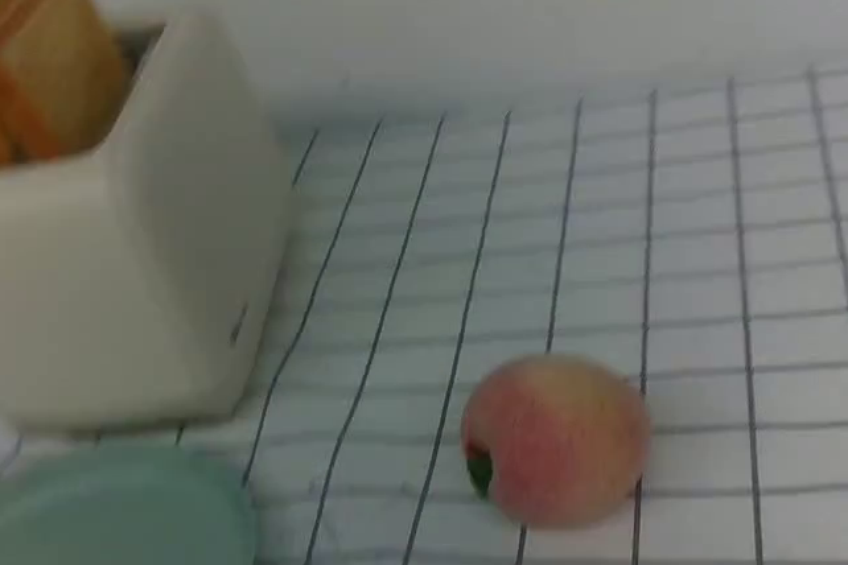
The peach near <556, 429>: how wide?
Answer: 7.5 cm
